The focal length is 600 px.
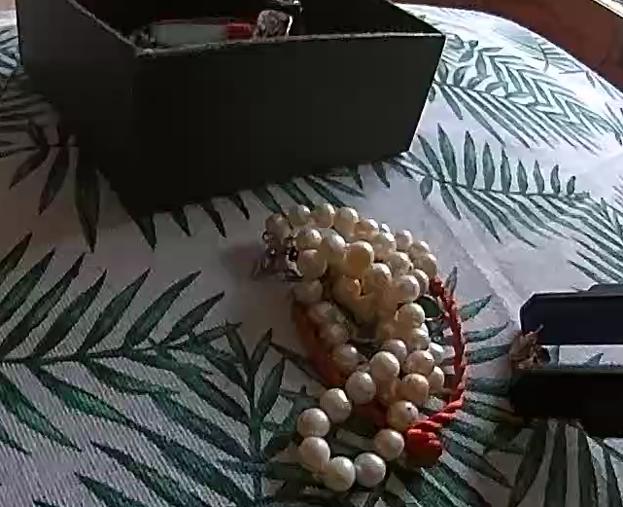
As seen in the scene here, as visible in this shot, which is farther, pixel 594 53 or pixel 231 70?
pixel 594 53

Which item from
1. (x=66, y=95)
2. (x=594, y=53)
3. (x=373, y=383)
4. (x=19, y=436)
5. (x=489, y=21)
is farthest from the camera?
(x=594, y=53)

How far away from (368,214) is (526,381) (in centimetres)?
8.5

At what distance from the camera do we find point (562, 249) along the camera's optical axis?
9.24 inches

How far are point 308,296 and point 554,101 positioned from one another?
28.4 cm

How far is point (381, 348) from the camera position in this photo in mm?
154

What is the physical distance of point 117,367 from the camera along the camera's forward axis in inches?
5.54

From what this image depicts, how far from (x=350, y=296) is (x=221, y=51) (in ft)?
0.250

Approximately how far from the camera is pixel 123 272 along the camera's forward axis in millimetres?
165

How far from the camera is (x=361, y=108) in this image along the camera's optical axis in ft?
0.700

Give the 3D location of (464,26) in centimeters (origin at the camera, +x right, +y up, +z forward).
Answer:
(12.7, 17.5, 43.4)

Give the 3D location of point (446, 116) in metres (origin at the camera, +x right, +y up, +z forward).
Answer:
(0.071, 0.069, 0.295)

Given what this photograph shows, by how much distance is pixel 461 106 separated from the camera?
31.0 centimetres

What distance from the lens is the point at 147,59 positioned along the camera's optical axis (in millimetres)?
147

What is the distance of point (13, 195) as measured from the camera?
17.9 centimetres

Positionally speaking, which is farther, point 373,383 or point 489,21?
point 489,21

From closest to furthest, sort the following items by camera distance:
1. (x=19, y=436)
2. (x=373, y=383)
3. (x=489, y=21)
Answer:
1. (x=19, y=436)
2. (x=373, y=383)
3. (x=489, y=21)

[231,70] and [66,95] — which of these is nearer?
[231,70]

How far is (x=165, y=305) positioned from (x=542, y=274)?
142 millimetres

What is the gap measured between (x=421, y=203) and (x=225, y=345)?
0.352 ft

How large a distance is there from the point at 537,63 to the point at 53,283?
1.294ft

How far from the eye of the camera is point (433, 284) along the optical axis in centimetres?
18.5

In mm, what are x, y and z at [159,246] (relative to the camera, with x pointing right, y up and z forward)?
(-45, 2, 177)
